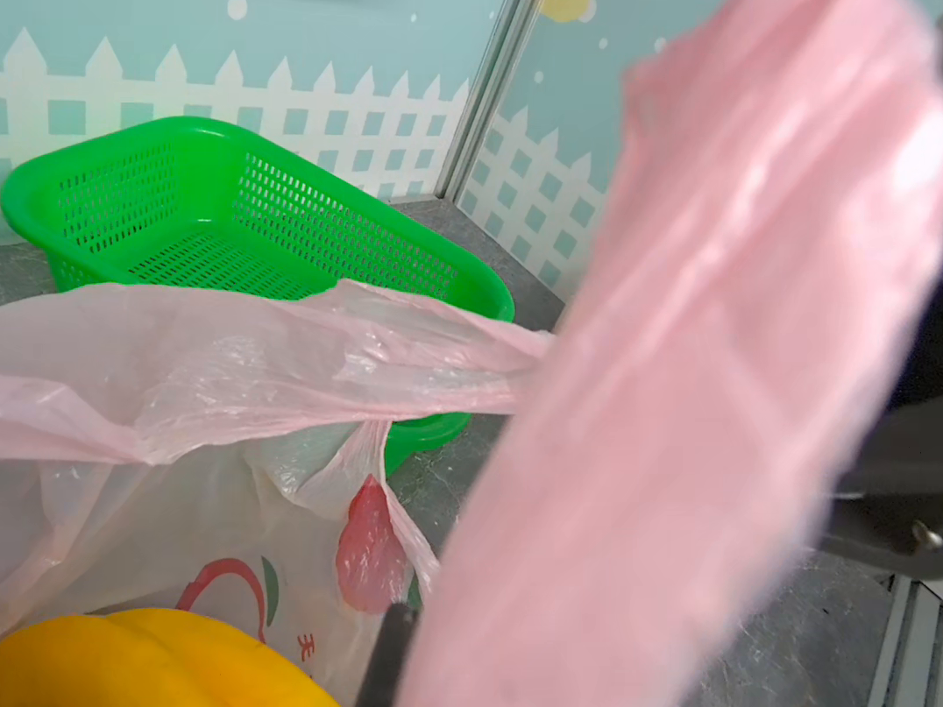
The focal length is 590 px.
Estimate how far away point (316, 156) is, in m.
0.75
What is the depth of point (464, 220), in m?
0.88
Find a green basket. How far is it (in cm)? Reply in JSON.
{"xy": [172, 203], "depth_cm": 58.9}
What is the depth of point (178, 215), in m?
0.60
